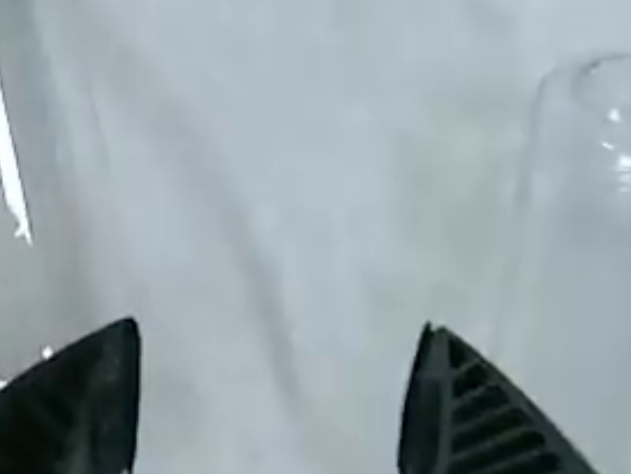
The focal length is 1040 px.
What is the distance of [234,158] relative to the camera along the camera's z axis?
0.205m

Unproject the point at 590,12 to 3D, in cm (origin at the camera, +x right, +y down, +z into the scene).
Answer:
(5.6, -4.6, 22.1)

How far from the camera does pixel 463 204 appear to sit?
0.207 meters

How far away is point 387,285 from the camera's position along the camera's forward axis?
20.1cm

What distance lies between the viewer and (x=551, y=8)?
0.220 meters

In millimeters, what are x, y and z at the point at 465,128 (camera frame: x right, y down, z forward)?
(30, -22, 211)

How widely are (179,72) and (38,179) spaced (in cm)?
3.6

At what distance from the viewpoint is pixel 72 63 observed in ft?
0.677

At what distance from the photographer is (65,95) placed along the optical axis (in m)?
0.204

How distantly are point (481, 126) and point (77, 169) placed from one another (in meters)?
0.081

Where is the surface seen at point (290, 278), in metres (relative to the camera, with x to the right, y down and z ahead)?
(-0.005, 0.008, 0.199)

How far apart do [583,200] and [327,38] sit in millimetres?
60

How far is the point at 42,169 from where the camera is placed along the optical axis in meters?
0.200

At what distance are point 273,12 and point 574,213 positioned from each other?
72mm

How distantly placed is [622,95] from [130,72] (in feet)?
0.324

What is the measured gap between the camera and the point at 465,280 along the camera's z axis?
202mm

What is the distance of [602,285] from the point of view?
20.5 centimetres

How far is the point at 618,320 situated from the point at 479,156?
4.1cm
